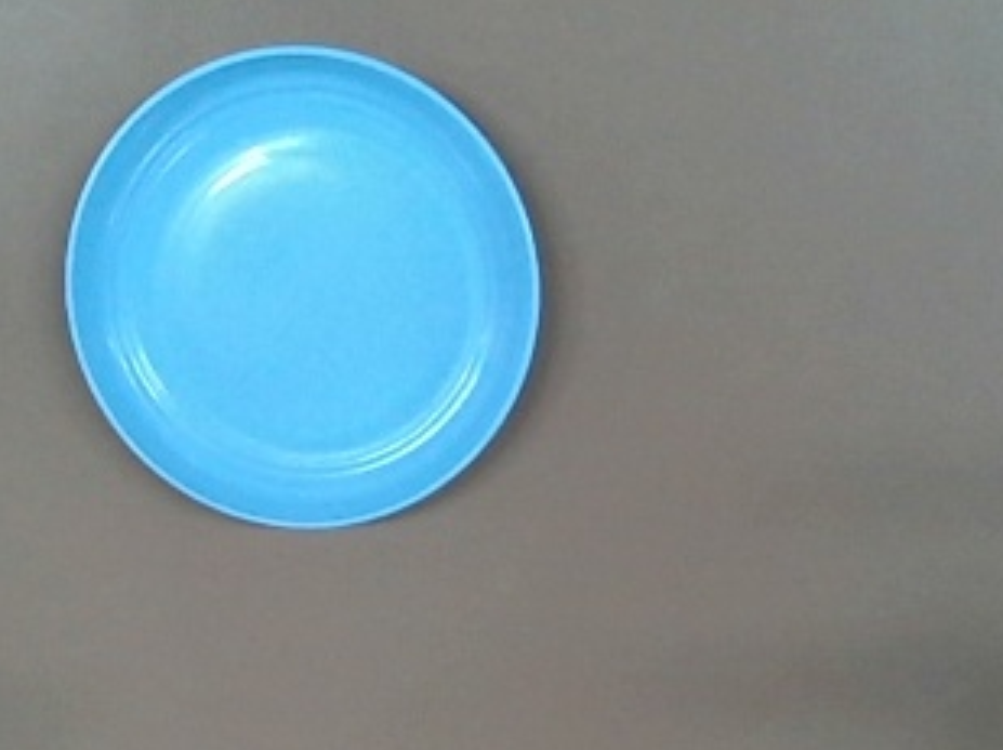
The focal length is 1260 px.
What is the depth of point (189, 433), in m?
0.56
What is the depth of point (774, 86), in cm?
51.5
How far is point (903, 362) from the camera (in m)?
0.55
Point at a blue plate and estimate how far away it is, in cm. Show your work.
Pixel: (306, 261)
Endpoints: (303, 50), (303, 527)
Apparent size = 527 - 50 = 477 px
Actual size: about 19.7 cm
Depth = focal length * actual size / apparent size = 1260 * 19.7 / 477 = 52.0 cm
